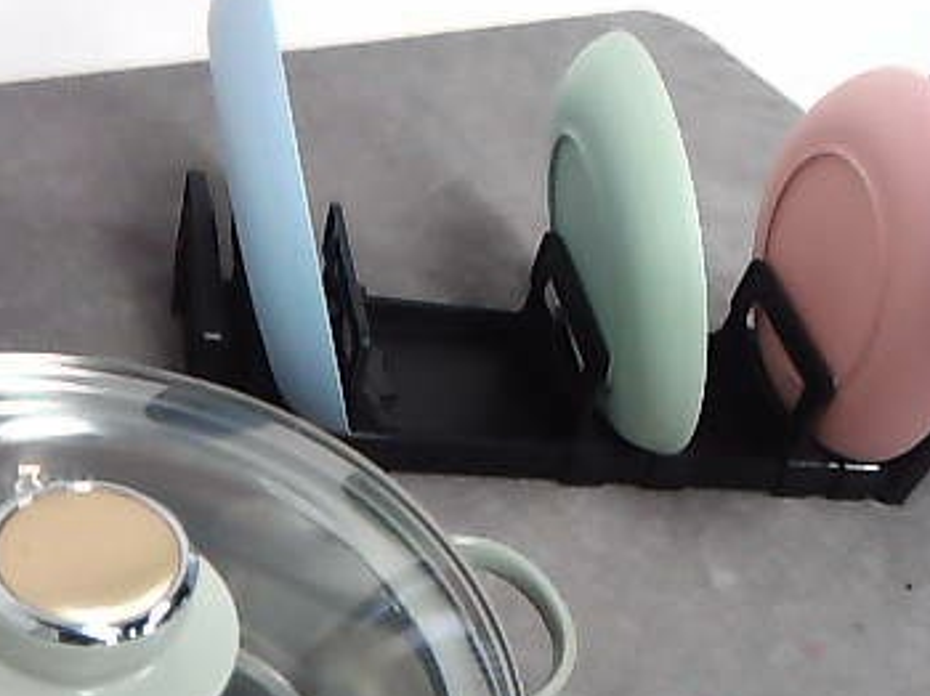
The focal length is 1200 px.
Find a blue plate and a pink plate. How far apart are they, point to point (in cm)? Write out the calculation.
Blue plate: at (253, 102), depth: about 43.3 cm
Pink plate: at (872, 221), depth: about 56.9 cm
Difference in the image plane: about 26.1 cm
Depth difference = 56.9 - 43.3 = 13.6 cm
Total distance = sqrt(difference in the image plane^2 + depth difference^2) = sqrt(26.1^2 + 13.6^2) = 29.4 cm
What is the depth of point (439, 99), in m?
0.854
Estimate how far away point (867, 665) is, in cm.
59.7
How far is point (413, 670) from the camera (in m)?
0.378
